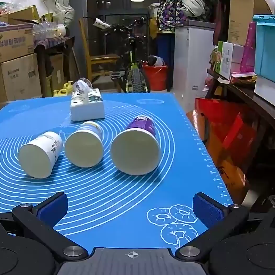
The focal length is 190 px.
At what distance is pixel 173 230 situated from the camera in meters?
0.23

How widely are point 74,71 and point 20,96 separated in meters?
1.10

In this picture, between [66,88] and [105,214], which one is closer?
[105,214]

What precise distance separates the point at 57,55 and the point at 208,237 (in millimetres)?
1900

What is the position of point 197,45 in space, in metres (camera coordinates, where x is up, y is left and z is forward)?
(0.707, -0.462, 1.349)

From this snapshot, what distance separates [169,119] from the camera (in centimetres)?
52.0

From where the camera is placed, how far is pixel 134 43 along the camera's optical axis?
1093 millimetres

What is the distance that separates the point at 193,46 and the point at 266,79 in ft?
2.80

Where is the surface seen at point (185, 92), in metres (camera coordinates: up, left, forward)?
(0.374, -0.401, 1.585)

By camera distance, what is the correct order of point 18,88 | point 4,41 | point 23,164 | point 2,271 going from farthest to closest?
point 18,88, point 4,41, point 23,164, point 2,271

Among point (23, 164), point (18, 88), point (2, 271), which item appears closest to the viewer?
point (2, 271)

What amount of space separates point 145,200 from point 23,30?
52.64 inches

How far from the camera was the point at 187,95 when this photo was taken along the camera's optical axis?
5.188ft

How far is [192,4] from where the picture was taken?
155.7 cm

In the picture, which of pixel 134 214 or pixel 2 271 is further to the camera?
pixel 134 214

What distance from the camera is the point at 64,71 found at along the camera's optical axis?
1815 millimetres

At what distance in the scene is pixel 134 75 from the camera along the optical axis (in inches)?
37.03

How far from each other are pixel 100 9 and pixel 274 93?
9.702ft

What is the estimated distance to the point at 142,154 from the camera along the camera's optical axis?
306 mm

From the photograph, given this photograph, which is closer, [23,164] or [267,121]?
[23,164]

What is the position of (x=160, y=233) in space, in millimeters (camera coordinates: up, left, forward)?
(-119, -28, 223)

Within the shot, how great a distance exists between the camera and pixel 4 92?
974mm

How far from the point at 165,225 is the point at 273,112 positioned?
1.970 ft
